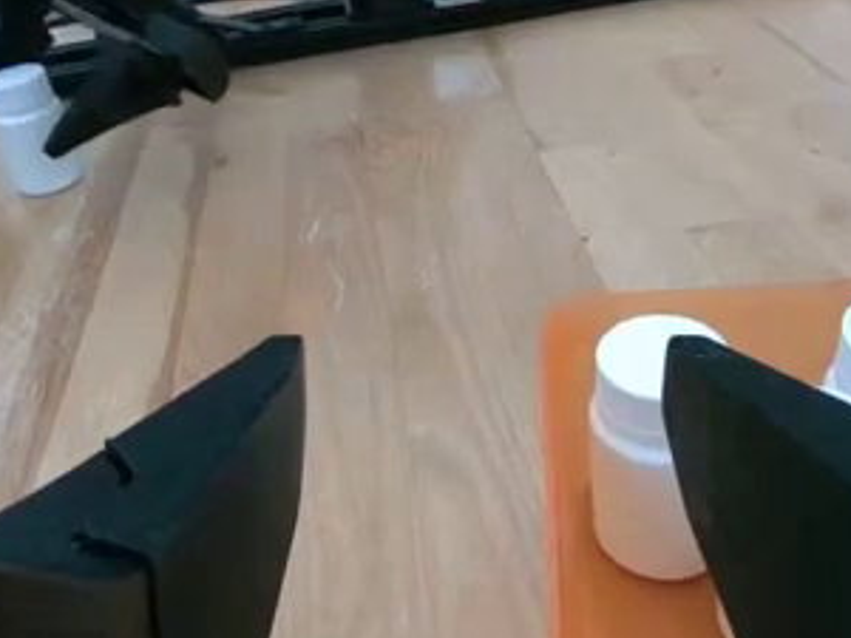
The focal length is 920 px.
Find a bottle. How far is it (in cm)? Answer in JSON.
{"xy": [21, 94], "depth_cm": 52.6}
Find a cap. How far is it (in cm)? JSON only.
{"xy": [631, 350], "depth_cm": 24.9}
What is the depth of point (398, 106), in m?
0.580
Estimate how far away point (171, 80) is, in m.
0.521
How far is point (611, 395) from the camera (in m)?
0.242
